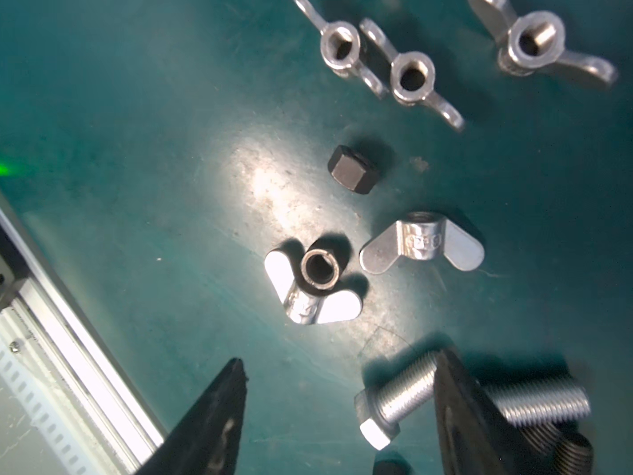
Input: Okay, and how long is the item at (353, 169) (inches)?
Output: Roughly 0.9 in
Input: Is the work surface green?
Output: Yes, dark green.
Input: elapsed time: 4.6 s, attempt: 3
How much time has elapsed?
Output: The elapsed time is 4.6 seconds.
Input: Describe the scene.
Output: Several silvery wing nuts, a small dark hexagonal piece and some threaded bolts are spread over a dark green surface. Two black gripper fingers reach in from the bottom, and a pale metal rail runs along the lower left. A bright reflection shines near the middle of the surface.
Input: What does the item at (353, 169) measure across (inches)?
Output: Roughly 0.6 in
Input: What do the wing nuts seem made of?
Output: Shiny, silvery metal
